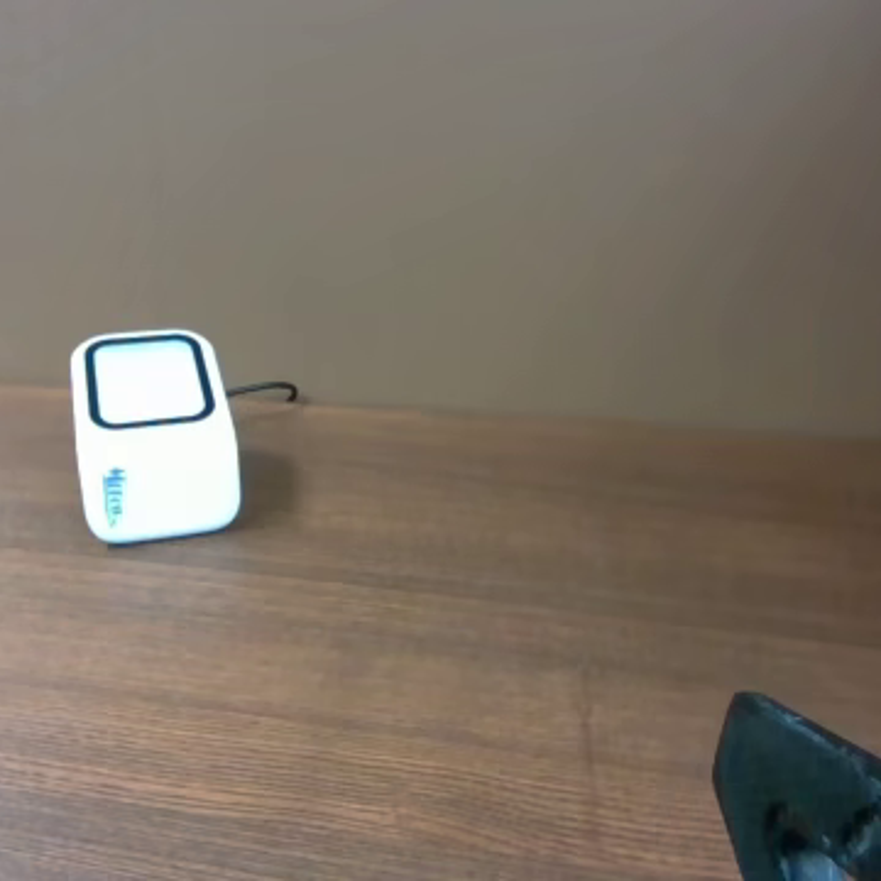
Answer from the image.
For the fingers to line up with the white scanner, the hand should shift 4 inches left.
